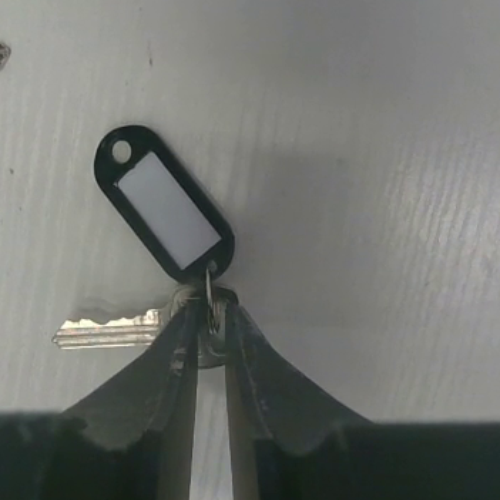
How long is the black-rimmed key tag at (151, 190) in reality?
49 mm
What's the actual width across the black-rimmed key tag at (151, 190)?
22 mm
